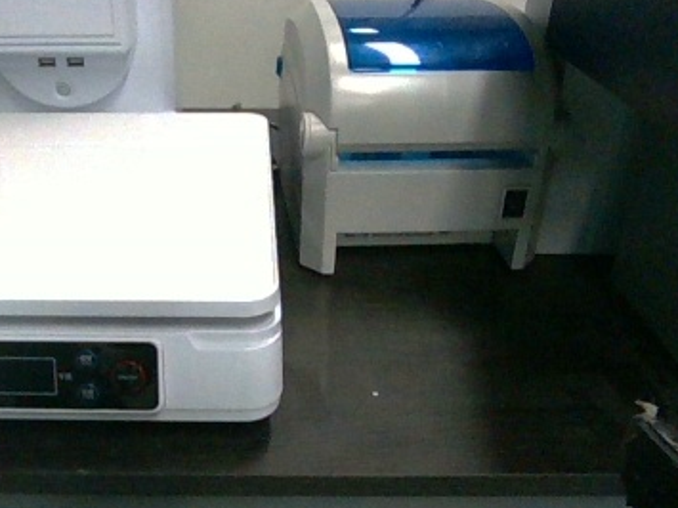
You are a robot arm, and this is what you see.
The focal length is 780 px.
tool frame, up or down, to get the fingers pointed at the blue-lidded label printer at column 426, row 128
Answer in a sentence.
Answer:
In gripper coordinates, pointing straight at the blue-lidded label printer at column 426, row 128 requires the gripper to move down.
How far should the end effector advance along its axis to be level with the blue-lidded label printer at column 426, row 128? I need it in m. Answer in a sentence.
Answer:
The blue-lidded label printer at column 426, row 128 lies ahead of the gripper tips, along the gripper axis, by 0.413 m.
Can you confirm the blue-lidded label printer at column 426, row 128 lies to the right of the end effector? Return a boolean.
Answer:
true
